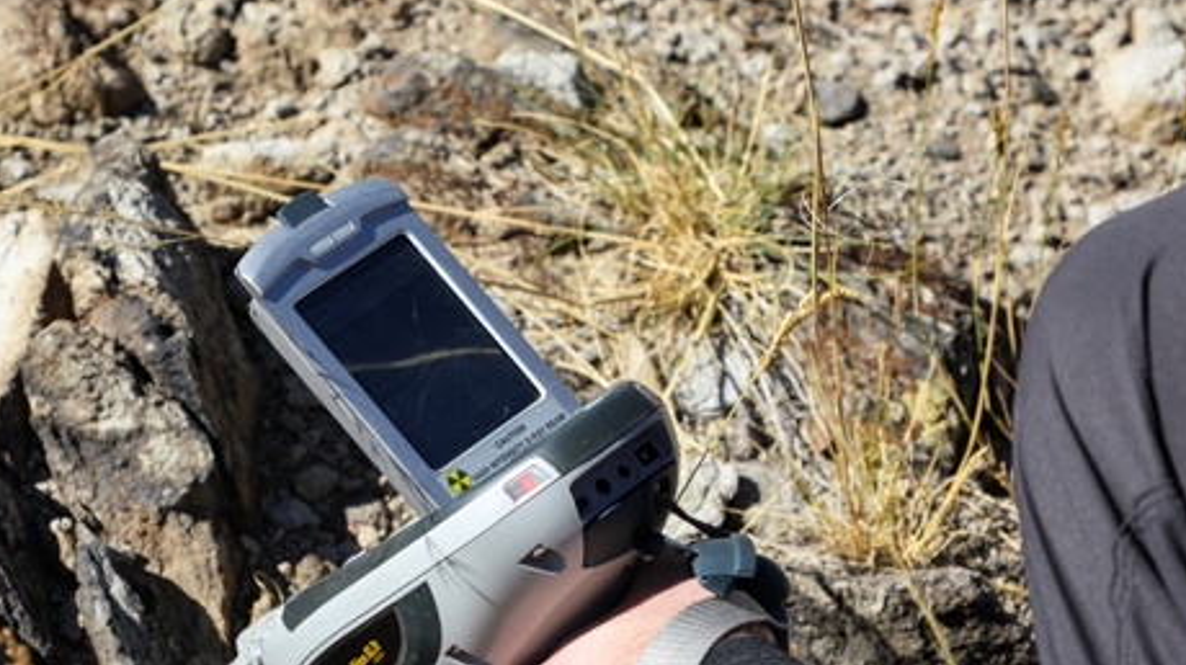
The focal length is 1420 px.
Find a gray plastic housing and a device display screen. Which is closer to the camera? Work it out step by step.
Gray plastic housing: at (475, 591), depth ≈ 54.2 cm
Device display screen: at (418, 351), depth ≈ 61.8 cm
Comparison: 54.2 < 61.8
Closer to the camera: gray plastic housing
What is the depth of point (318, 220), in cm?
62.2
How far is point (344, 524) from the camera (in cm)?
78.2
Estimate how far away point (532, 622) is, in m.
0.561
